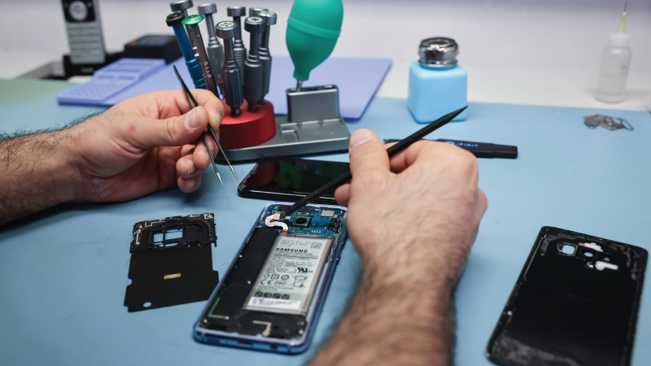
Operator: is the point at <259, 135> further away than 1000 mm from cam
(1) Yes
(2) No
Robot: 2
Operator: is the disassembled smartphone seen at <277, 281> further away than 990 mm from cam
(1) Yes
(2) No
Robot: 2
Operator: is the tweezers seen at <210, 129> further away than 900 mm from cam
(1) Yes
(2) No
Robot: 2
Operator: is the blue desk mat seen at <327, 72> further away than 600 mm from cam
(1) Yes
(2) No
Robot: 1
Operator: is the screwdriver seen at <253, 63> further away than 1300 mm from cam
(1) Yes
(2) No
Robot: 2
Operator: is the black pry tool seen at <389, 151> further away than 190 mm from cam
(1) No
(2) Yes
Robot: 2
Operator: Roughly how far is the blue desk mat seen at <327, 72> from the black pry tool seen at <389, 151> in the actual scene?
(1) 395 mm
(2) 240 mm
Robot: 1
Operator: What distance separates the smartphone battery seen at <290, 274> from the disassembled smartphone seen at <277, 281>?
Robot: 11 mm
